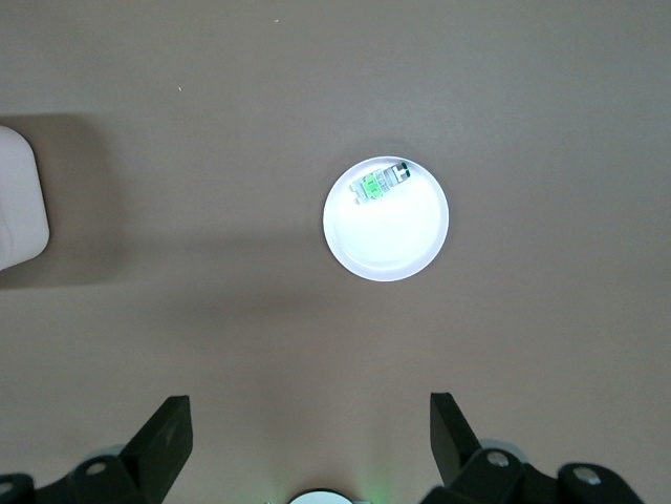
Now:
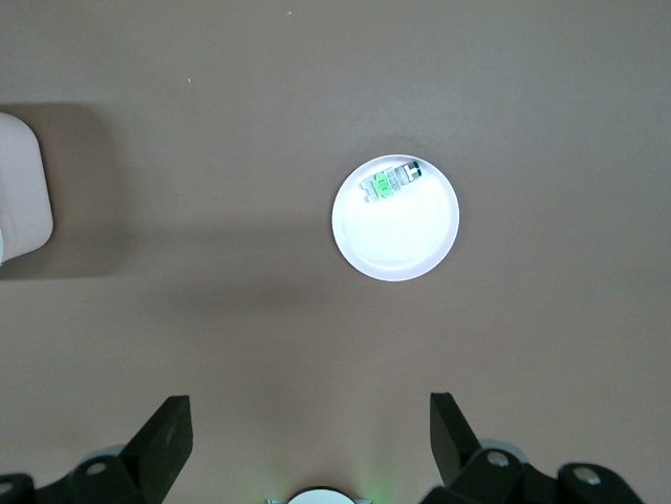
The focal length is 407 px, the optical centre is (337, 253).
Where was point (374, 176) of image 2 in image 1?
[364, 178]
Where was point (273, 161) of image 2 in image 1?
[264, 166]
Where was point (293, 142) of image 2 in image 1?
[283, 147]
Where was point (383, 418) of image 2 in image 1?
[380, 418]
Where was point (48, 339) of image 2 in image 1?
[47, 347]
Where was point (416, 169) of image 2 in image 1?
[405, 170]
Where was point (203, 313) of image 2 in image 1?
[199, 318]
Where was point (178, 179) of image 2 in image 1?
[171, 186]
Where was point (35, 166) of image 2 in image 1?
[30, 176]
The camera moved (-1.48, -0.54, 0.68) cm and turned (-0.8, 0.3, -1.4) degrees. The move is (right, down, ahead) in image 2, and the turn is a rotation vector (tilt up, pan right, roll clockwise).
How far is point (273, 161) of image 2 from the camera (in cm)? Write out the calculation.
In image 1: (264, 166)
Lens distortion: small
With the camera's turn undone = (264, 166) rotated by (0.8, -0.3, 1.4) degrees = (264, 158)
Disparity in x = 264 - 273 = -9 px, too small to triangulate
Depth by eye ~ 58.8 cm
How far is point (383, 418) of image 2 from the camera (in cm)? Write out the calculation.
In image 1: (380, 418)
Lens distortion: small
With the camera's turn undone = (380, 418) rotated by (0.8, -0.3, 1.4) degrees = (374, 412)
Disparity in x = 374 - 383 = -9 px, too small to triangulate
Depth by eye ~ 67.2 cm
